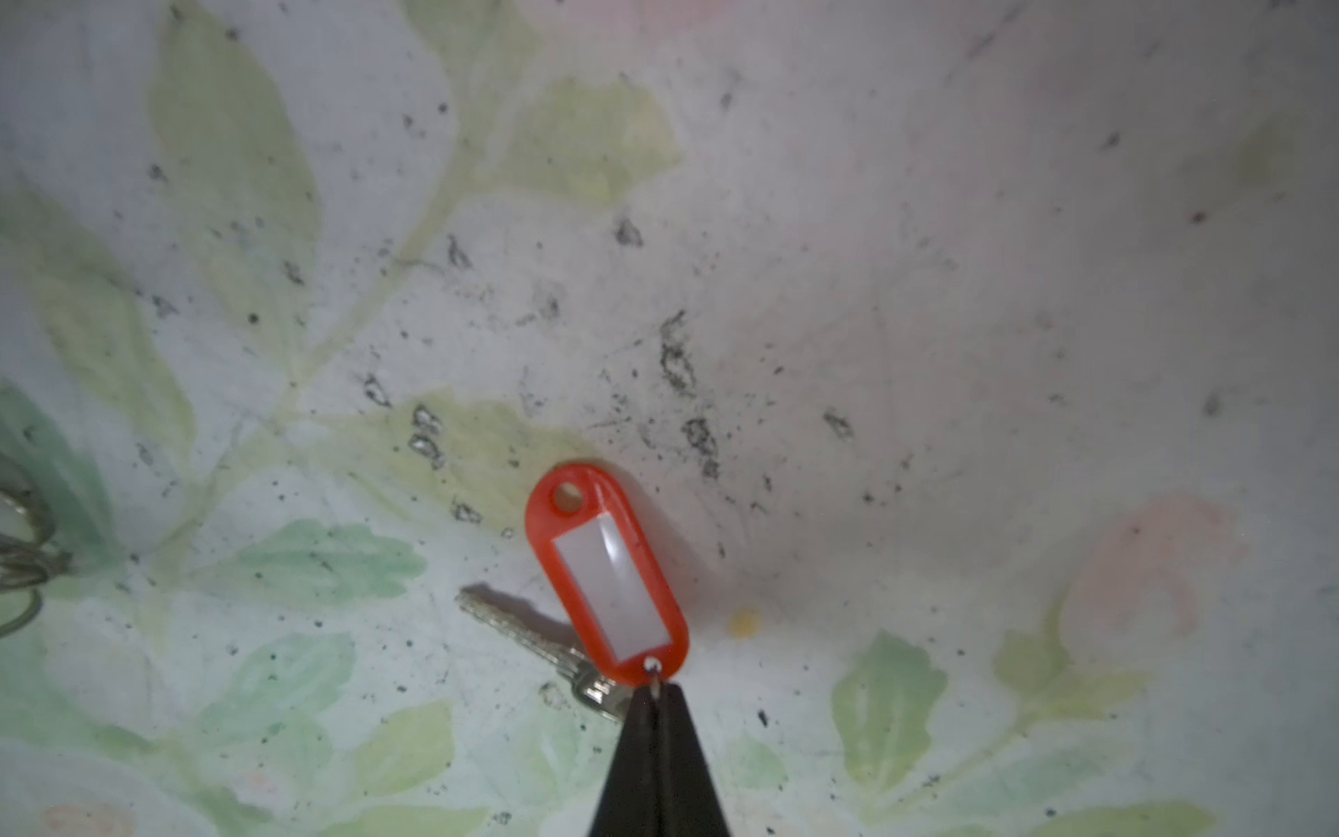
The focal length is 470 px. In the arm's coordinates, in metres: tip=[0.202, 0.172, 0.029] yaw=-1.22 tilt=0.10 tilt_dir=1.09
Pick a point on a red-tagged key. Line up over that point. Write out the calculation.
Red-tagged key: pixel (583, 530)
Where the gripper would land: (653, 662)
Error right in the picture ≈ -0.016 m
Error up in the picture ≈ 0.030 m
Picture right, in the arm's axes = (cos(yaw), sin(yaw)) = (cos(-1.22), sin(-1.22)) = (0.344, -0.939)
Picture up, in the arm's axes = (-sin(yaw), cos(yaw)) = (0.939, 0.344)
Move = error right × picture right + error up × picture up = -0.016 × (0.344, -0.939) + 0.030 × (0.939, 0.344) = (0.023, 0.025) m
New position = tip + move = (0.202, 0.172) + (0.023, 0.025) = (0.225, 0.197) m
Distance to move = √(0.023² + 0.025²) = 0.034 m
Lined up already (within 0.02 m)? 0.034 ≥ 0.02, so no
